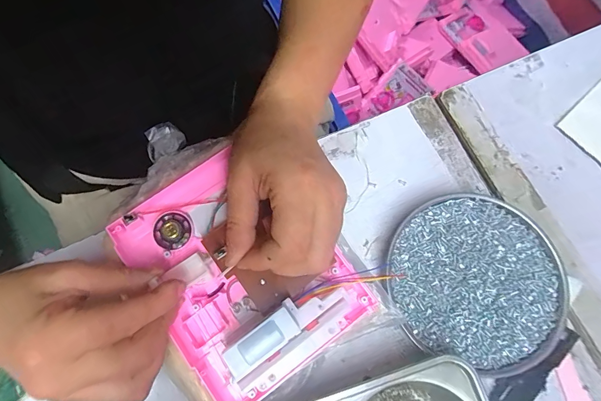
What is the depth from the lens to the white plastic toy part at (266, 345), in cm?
23.3
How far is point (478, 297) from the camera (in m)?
0.281
